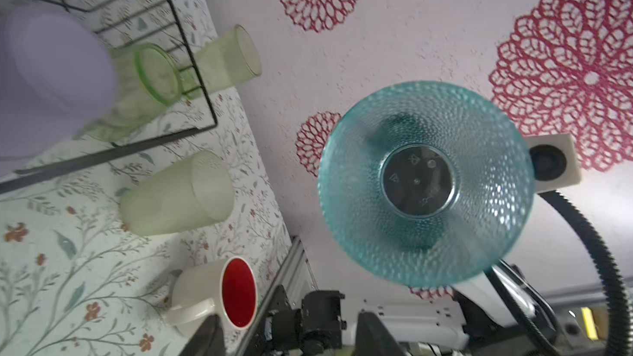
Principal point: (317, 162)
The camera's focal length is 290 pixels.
Q: Work out the vector from the gripper's fingertips to the cream mug, giving x, y, z in inches along the camera axes x right, y down, z forward.
A: (-3.6, 3.3, 9.7)
